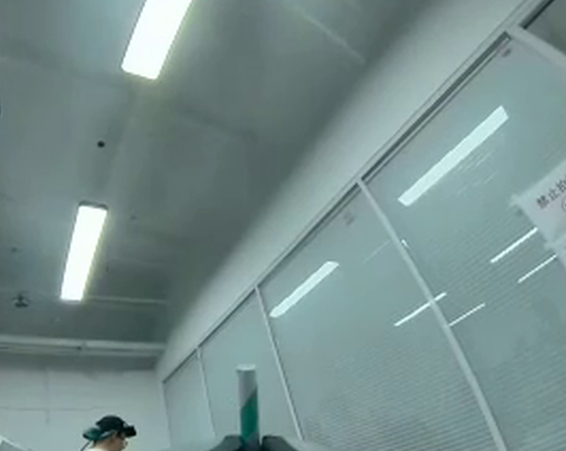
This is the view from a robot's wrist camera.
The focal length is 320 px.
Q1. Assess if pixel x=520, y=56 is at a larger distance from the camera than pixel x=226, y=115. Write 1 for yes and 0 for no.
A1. 0

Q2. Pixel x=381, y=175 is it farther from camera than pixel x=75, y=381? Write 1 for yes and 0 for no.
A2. 0

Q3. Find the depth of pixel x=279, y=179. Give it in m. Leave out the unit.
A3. 2.43

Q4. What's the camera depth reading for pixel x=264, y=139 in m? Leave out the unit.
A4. 2.73

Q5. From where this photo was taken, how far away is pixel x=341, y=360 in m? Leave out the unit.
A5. 1.63

